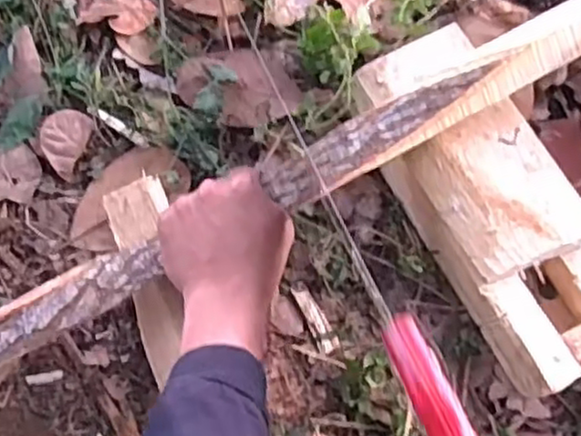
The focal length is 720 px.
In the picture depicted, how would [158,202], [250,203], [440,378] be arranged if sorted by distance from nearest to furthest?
[440,378] < [250,203] < [158,202]

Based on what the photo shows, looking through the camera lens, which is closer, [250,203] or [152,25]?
[250,203]

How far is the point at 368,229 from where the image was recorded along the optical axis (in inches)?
22.66

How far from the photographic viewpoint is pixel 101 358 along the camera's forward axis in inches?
21.53

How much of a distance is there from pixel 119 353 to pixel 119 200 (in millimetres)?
118

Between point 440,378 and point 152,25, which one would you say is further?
point 152,25

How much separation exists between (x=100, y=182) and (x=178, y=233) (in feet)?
0.373

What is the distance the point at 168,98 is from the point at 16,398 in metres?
0.261

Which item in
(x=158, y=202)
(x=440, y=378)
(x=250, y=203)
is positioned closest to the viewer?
(x=440, y=378)

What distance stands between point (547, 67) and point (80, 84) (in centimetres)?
34.9

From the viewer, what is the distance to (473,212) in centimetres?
52.7

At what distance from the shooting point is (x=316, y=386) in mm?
560

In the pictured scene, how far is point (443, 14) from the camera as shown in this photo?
0.638 metres

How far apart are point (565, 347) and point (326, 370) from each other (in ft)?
0.550

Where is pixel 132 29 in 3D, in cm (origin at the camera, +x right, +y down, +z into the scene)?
(-13.2, -15.7, 57.9)

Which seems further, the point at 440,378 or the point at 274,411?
the point at 274,411

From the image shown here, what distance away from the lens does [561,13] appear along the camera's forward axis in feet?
1.687

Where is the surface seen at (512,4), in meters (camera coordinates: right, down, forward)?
(0.189, -0.185, 0.628)

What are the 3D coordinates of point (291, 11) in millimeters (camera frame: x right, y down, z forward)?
(0, -173, 592)

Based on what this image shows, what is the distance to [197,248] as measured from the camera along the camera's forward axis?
0.489 meters

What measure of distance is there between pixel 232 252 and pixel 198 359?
0.100m

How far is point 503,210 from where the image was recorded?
0.525 m

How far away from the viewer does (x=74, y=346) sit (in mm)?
543
